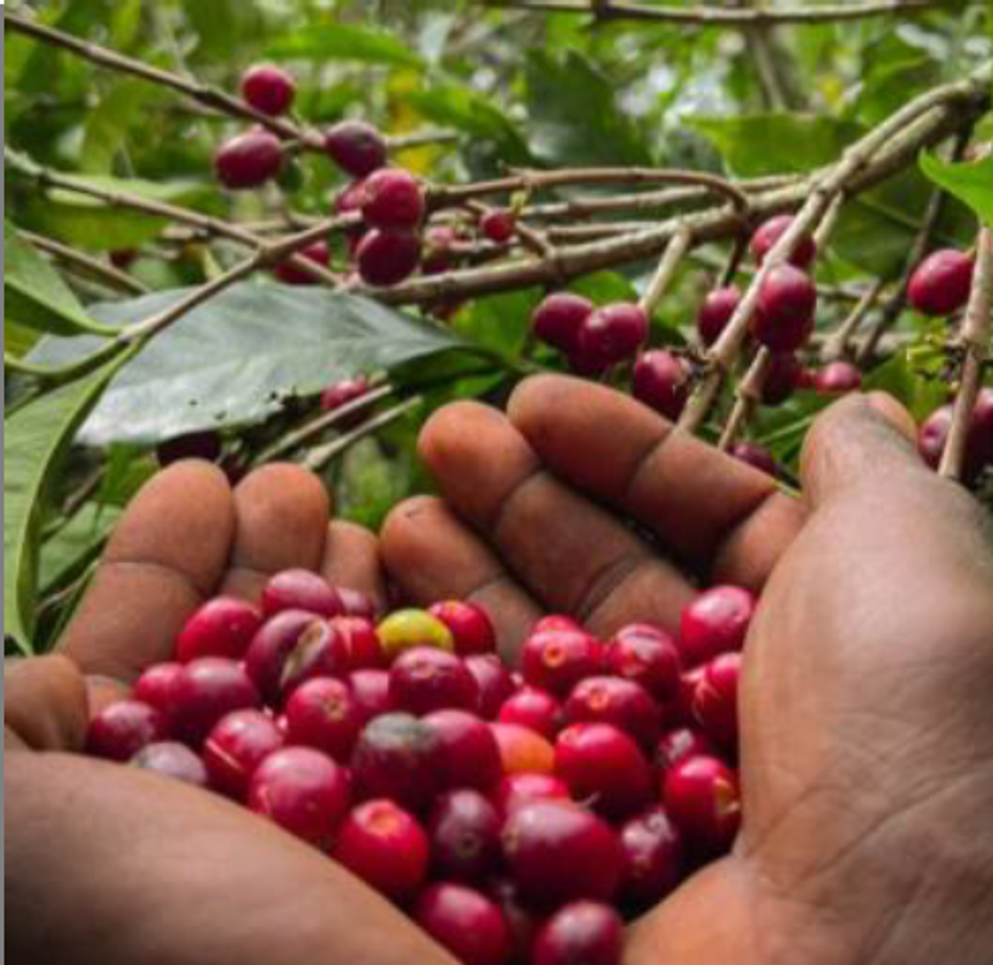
> I'm curious how long the yellow coffee cherry at pixel (413,633) is.
0.5 in
> Camera-to-yellow coffee cherry at pixel (413,633) range?
16.0 in
> What's the distance from my viewpoint to the coffee cherry at pixel (561,853)?
13.9 in
> gripper aperture needed for the coffee cherry at pixel (561,853)?
0.6 in
> I'd like to know the width of the red coffee cherry at pixel (249,159).
0.5 in
